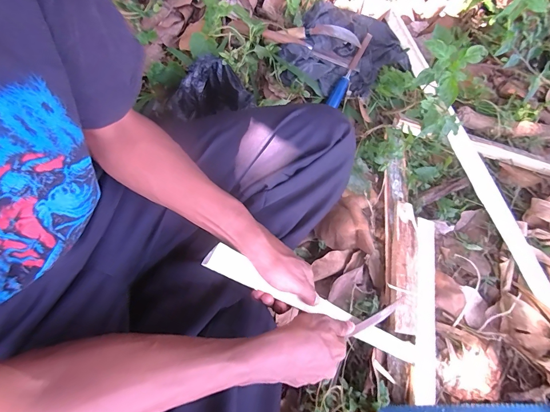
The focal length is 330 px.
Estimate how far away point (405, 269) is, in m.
0.537
